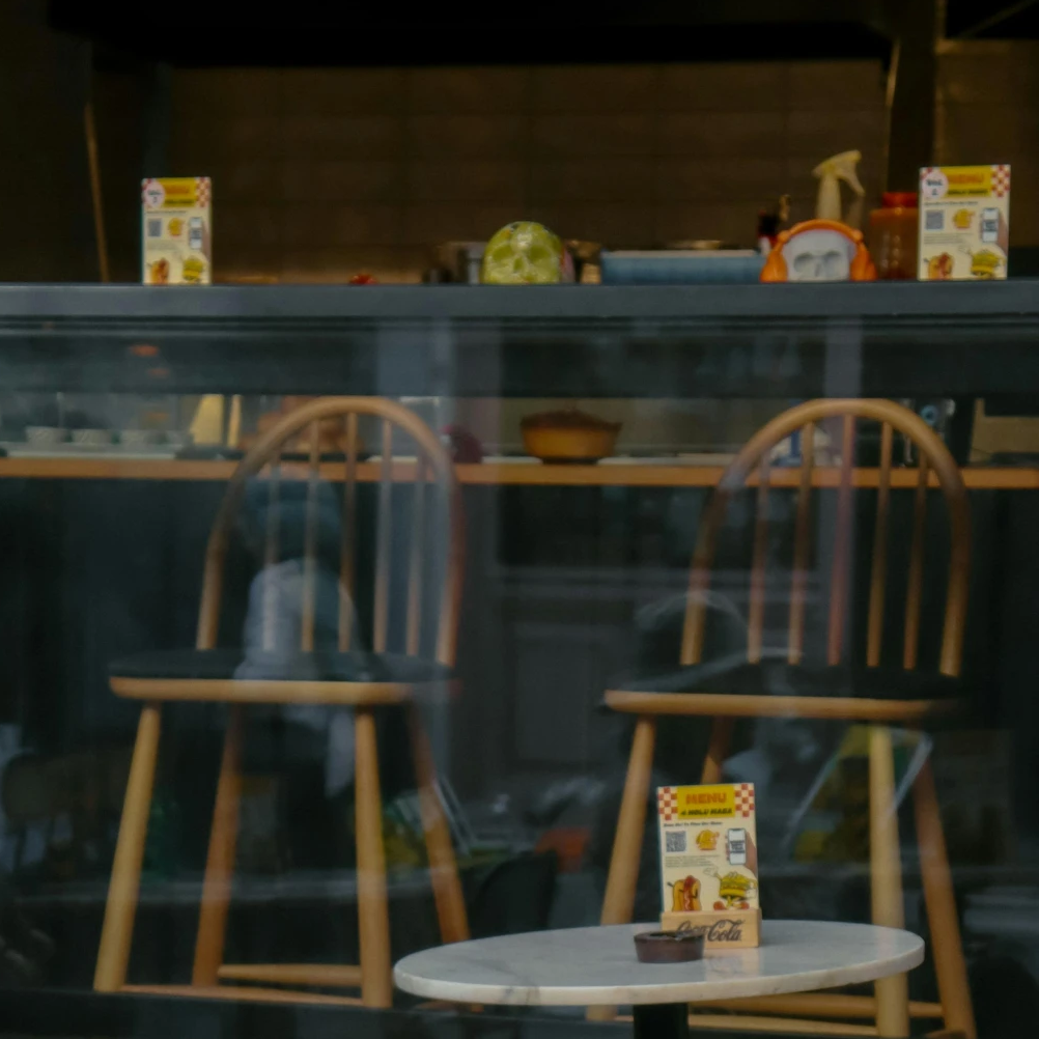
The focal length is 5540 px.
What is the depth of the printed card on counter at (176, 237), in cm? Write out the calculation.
Edges: (176, 177), (176, 285)
Actual size ≈ 19.4 cm
Size in the image = 285 - 177 = 108 px
Depth = focal length · actual size / size in the image = 5540 · 19.4 / 108 = 995.1 cm
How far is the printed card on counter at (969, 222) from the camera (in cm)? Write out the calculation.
Edges: (964, 166), (964, 279)
Actual size ≈ 18.5 cm
Size in the image = 279 - 166 = 113 px
Depth = focal length · actual size / size in the image = 5540 · 18.5 / 113 = 907.0 cm
